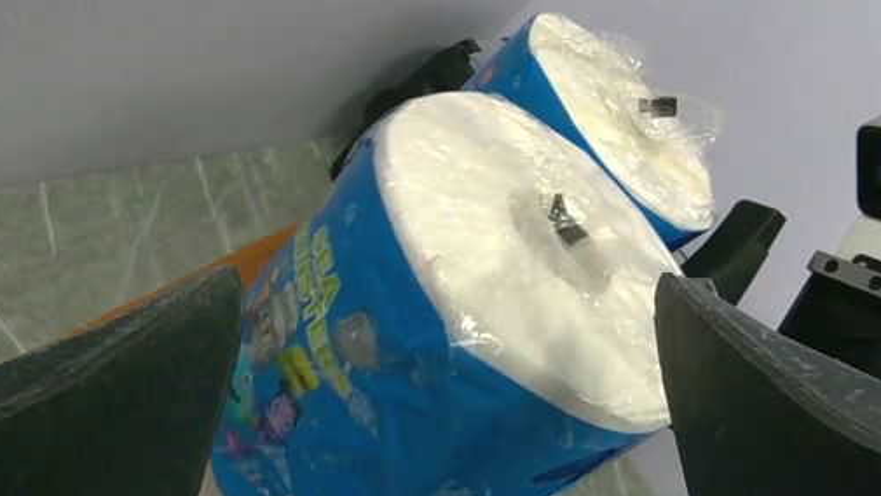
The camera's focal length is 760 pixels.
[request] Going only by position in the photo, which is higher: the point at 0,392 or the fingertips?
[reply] the fingertips
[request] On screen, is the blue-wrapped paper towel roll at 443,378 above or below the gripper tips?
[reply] below
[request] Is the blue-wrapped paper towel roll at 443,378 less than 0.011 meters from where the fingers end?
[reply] no
